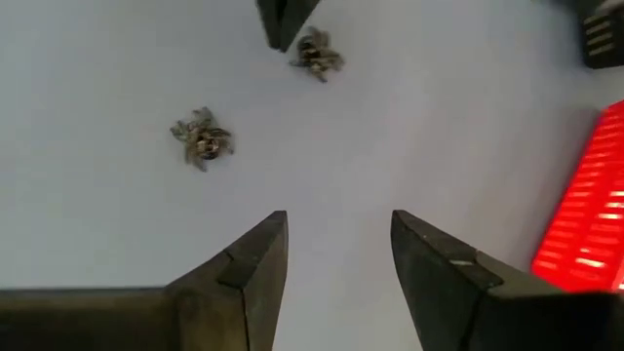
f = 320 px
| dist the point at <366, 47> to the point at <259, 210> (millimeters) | 114 |
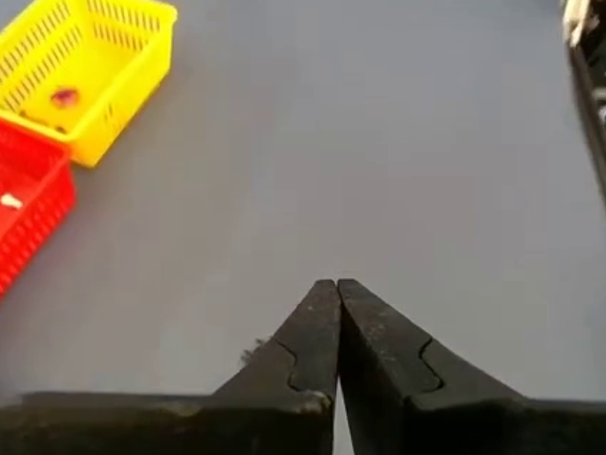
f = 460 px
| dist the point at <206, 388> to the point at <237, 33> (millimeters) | 328 |
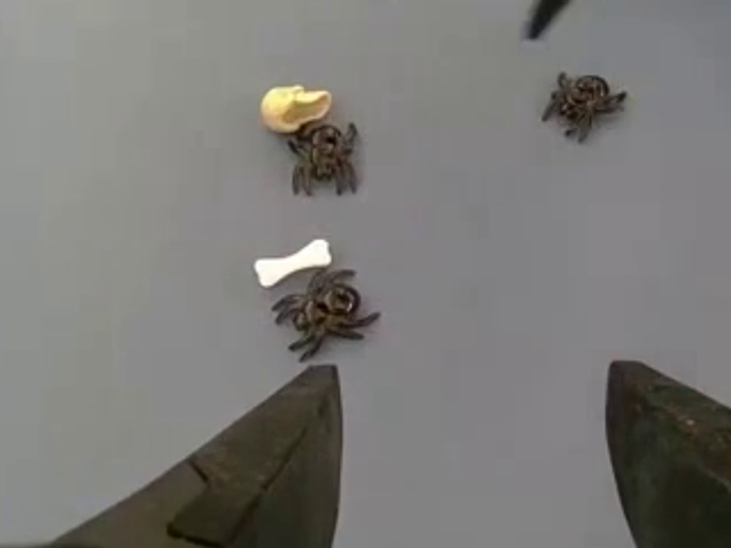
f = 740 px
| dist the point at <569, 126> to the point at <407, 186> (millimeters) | 63 |
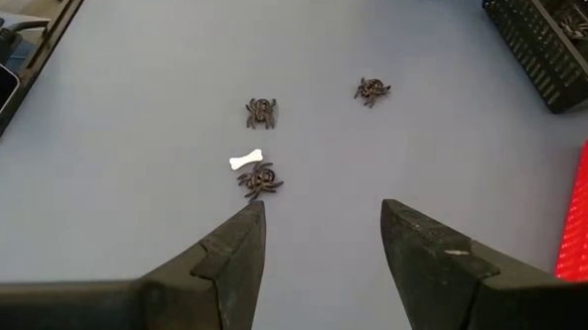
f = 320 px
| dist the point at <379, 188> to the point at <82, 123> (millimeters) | 250 |
